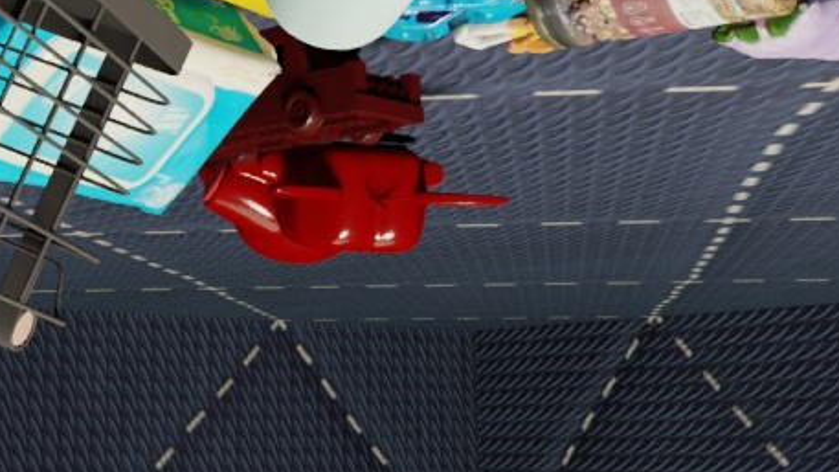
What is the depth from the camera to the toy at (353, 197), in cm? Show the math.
Edge pixels: (234, 228), (504, 197)
True size across the line of sight ≈ 17.6 cm
Size in pixels = √((504 − 234)² + (228 − 197)²) = 272 px
Focal length ≈ 1680 px
Depth = focal length × true size / size in pixels = 1680 × 17.6 / 272 = 108.7 cm
